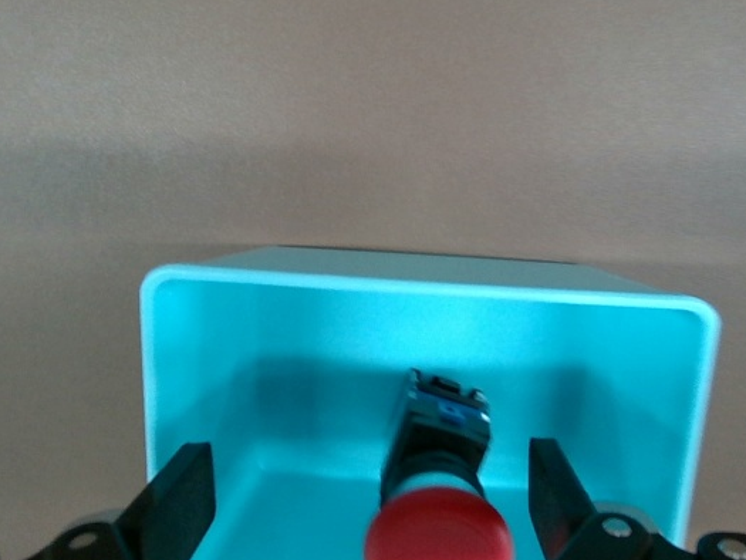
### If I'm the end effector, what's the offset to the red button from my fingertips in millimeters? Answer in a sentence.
To land the fingertips on the red button, translate the gripper 18 millimeters right, 6 millimeters down and 30 millimeters back.

